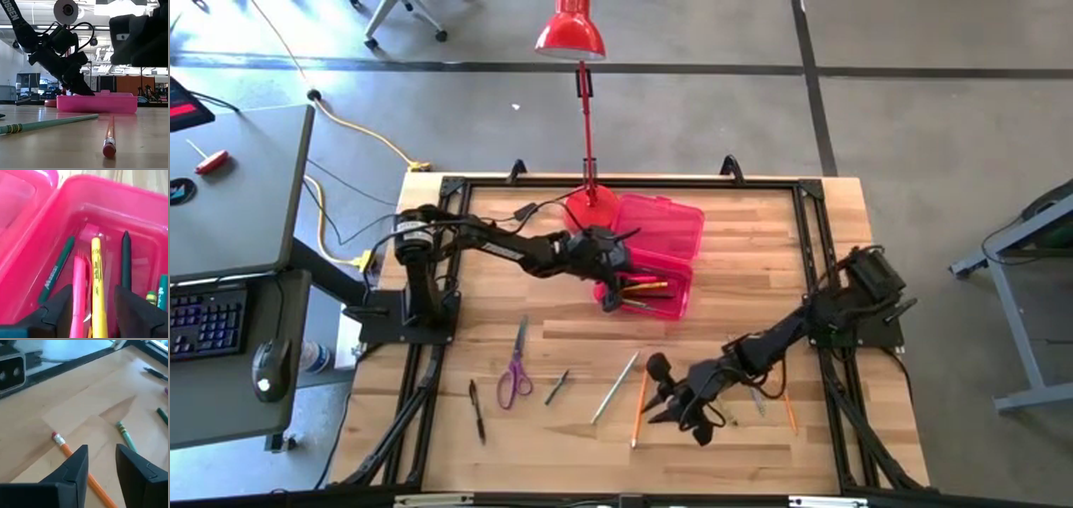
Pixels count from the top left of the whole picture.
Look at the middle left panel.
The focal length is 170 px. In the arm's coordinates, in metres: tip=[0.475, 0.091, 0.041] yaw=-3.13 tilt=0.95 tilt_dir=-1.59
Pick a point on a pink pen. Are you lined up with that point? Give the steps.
Pink pen: at (78, 281)
Going straight down, the gripper lands at: (92, 308)
Gap right in the picture ~ -0.011 m
Gap up in the picture ~ 0.022 m
Picture right, in the arm's axes = (cos(yaw), sin(yaw)) = (cos(-3.13), sin(-3.13)) = (-1.000, -0.012)
Picture up, in the arm's axes = (-sin(yaw), cos(yaw)) = (0.012, -1.000)
Move = gap right * picture right + gap up * picture up = -0.011 * (-1.000, -0.012) + 0.022 * (0.012, -1.000) = (0.011, -0.022) m
Target = tip + move = (0.475, 0.091) + (0.011, -0.022) = (0.486, 0.069) m
Distance to move = sqrt(0.011**2 + (-0.022)**2) = 0.025 m
Lined up (within 0.02 m)? 0.025 >= 0.02, so no
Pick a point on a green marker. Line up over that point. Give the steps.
Green marker: at (54, 273)
Going straight down, the gripper lands at: (92, 308)
Gap right in the picture ~ -0.033 m
Gap up in the picture ~ 0.030 m
Picture right, in the arm's axes = (cos(yaw), sin(yaw)) = (cos(-3.13), sin(-3.13)) = (-1.000, -0.012)
Picture up, in the arm's axes = (-sin(yaw), cos(yaw)) = (0.012, -1.000)
Move = gap right * picture right + gap up * picture up = -0.033 * (-1.000, -0.012) + 0.030 * (0.012, -1.000) = (0.033, -0.030) m
Target = tip + move = (0.475, 0.091) + (0.033, -0.030) = (0.508, 0.061) m
Distance to move = sqrt(0.033**2 + (-0.030)**2) = 0.045 m
Lined up already (within 0.02 m)? 0.045 >= 0.02, so no
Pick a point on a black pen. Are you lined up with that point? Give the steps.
Black pen: at (125, 260)
Going straight down, the gripper lands at: (92, 308)
Gap right in the picture ~ 0.032 m
Gap up in the picture ~ 0.044 m
Picture right, in the arm's axes = (cos(yaw), sin(yaw)) = (cos(-3.13), sin(-3.13)) = (-1.000, -0.012)
Picture up, in the arm's axes = (-sin(yaw), cos(yaw)) = (0.012, -1.000)
Move = gap right * picture right + gap up * picture up = 0.032 * (-1.000, -0.012) + 0.044 * (0.012, -1.000) = (-0.031, -0.044) m
Target = tip + move = (0.475, 0.091) + (-0.031, -0.044) = (0.444, 0.047) m
Distance to move = sqrt((-0.031)**2 + (-0.044)**2) = 0.054 m
Lined up (within 0.02 m)? 0.054 >= 0.02, so no
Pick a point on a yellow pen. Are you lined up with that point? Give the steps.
Yellow pen: at (95, 268)
Going straight down, the gripper lands at: (92, 308)
Gap right in the picture ~ 0.004 m
Gap up in the picture ~ 0.035 m
Picture right, in the arm's axes = (cos(yaw), sin(yaw)) = (cos(-3.13), sin(-3.13)) = (-1.000, -0.012)
Picture up, in the arm's axes = (-sin(yaw), cos(yaw)) = (0.012, -1.000)
Move = gap right * picture right + gap up * picture up = 0.004 * (-1.000, -0.012) + 0.035 * (0.012, -1.000) = (-0.004, -0.035) m
Target = tip + move = (0.475, 0.091) + (-0.004, -0.035) = (0.471, 0.056) m
Distance to move = sqrt((-0.004)**2 + (-0.035)**2) = 0.035 m
Lined up (within 0.02 m)? 0.035 >= 0.02, so no
